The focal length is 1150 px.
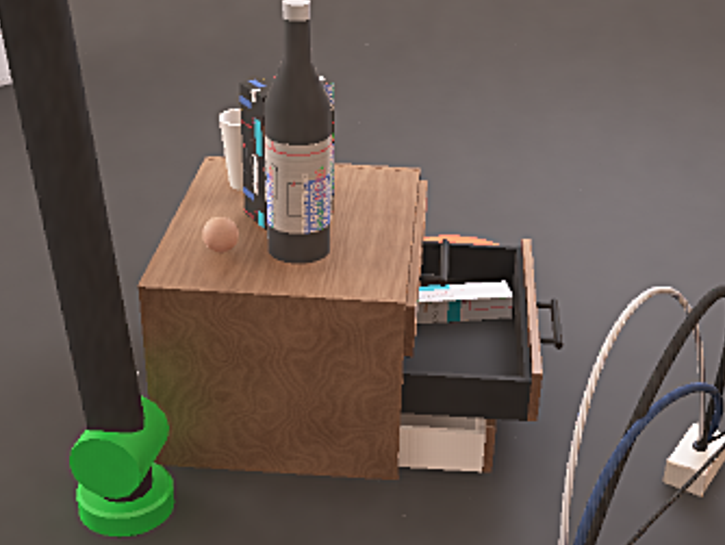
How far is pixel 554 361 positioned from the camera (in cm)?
166.9

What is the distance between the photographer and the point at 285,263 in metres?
1.38

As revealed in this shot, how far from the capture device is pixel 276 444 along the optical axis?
4.619 feet

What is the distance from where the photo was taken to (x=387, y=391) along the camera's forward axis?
4.455 ft

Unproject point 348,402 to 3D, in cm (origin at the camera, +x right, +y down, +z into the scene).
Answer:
(-1.7, 15.6, 137.0)

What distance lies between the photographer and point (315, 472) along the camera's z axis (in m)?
1.42

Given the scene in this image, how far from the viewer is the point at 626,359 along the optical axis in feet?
5.50

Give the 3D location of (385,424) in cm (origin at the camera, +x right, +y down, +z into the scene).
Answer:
(2.8, 18.4, 138.0)

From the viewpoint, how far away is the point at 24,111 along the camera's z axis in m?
1.11

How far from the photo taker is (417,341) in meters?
1.53

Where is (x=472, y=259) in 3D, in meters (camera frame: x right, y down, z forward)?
(0.160, -0.019, 1.674)

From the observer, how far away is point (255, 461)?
4.670 ft

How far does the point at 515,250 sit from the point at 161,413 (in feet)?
1.94
